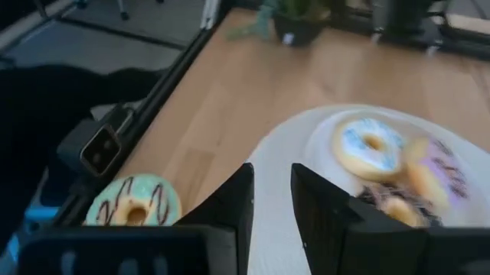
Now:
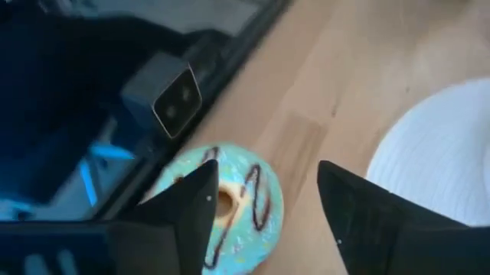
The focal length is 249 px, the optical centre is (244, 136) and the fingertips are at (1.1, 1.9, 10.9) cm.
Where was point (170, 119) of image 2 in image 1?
[96, 164]
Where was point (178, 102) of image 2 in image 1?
[101, 151]
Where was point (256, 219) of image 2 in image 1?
[159, 217]
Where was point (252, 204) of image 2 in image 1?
[156, 209]
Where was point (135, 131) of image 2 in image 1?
[68, 176]
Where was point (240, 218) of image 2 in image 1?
[149, 218]
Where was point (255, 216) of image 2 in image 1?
[158, 216]
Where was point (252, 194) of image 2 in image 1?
[156, 203]
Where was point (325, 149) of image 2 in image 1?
[213, 168]
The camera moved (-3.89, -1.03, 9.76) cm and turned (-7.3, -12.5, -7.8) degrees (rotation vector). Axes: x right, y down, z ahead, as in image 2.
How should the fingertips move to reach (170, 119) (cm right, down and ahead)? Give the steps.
Match in image 1: (96, 164)
Lens distortion: small
Corrected for the turn = (96, 164) rotated by (7.3, 12.5, 7.8) degrees = (162, 116)
Disparity in x = 162 - 170 = -8 px, too small to triangulate
Estimated depth ≈ 17.3 cm
Right of the camera = (x - centre x) · depth / focal length = (170 - 244) · 17.3 / 249 = -5.1 cm
Down from the camera = (y - centre y) · depth / focal length = (119 - 136) · 17.3 / 249 = -1.2 cm
Offset = (right, down, depth) - fingertips = (-5.1, -1.2, 17.3) - (1.1, 1.9, 10.9) = (-6.2, -3.1, 6.4) cm
Would closing now pinch that exact spot? no
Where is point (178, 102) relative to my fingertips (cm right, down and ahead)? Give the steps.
Match in image 1: (101, 151)
Lens distortion: small, but the point shifts too little to triangulate reliably
Estimated depth ≈ 17.3 cm
Right of the camera = (x - centre x) · depth / focal length = (178 - 244) · 17.3 / 249 = -4.6 cm
Down from the camera = (y - centre y) · depth / focal length = (102 - 136) · 17.3 / 249 = -2.4 cm
Offset = (right, down, depth) - fingertips = (-4.6, -2.4, 17.3) - (1.1, 1.9, 10.9) = (-5.7, -4.3, 6.4) cm
Would closing now pinch that exact spot? no
